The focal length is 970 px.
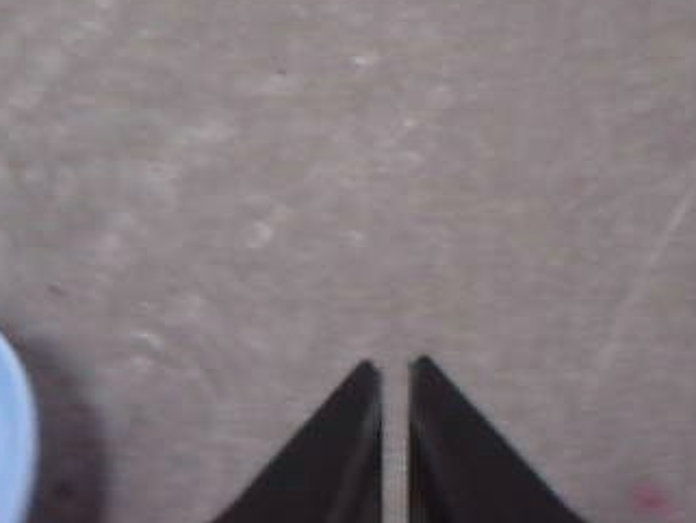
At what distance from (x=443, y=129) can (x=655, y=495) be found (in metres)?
0.19

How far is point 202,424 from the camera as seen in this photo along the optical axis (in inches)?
11.71

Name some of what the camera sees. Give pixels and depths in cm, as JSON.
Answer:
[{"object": "desk", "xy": [547, 118], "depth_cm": 40.8}]

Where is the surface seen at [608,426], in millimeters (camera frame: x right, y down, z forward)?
(74, 47, 282)

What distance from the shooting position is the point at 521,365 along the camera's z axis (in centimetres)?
30.3

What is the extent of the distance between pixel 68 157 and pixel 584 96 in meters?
0.22

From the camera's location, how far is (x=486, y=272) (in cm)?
33.7

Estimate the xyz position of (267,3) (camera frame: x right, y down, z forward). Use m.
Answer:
(-0.044, -0.140, 0.521)

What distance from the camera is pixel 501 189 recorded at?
37.3 cm

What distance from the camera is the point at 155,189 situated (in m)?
0.39

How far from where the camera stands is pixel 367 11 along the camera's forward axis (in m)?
0.50

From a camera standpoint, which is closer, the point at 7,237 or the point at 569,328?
the point at 569,328

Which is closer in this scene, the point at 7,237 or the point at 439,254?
the point at 439,254

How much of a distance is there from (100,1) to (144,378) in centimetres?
29.5

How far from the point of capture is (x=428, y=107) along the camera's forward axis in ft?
1.39

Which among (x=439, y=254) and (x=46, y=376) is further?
(x=439, y=254)

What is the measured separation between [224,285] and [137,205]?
6.4 cm

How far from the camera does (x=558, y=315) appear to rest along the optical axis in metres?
0.32
